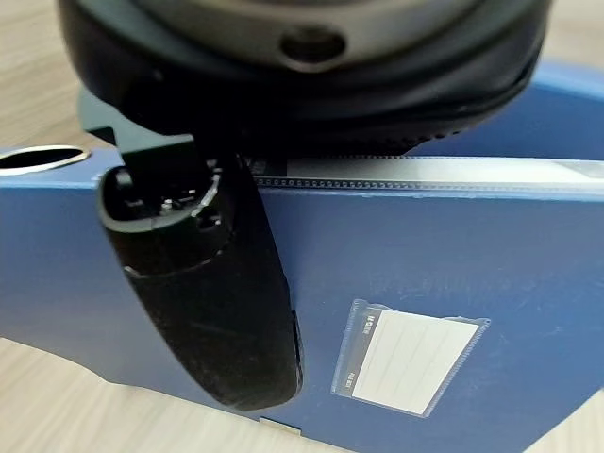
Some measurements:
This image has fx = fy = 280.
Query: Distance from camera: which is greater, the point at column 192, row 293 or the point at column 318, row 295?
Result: point at column 318, row 295
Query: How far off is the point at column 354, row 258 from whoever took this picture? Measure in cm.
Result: 8.4
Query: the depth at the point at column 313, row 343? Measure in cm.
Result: 11.9
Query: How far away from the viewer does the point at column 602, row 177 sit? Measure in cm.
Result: 7.1
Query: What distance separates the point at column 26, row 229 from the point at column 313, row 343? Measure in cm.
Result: 11.8
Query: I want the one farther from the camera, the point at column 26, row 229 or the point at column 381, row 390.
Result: point at column 381, row 390
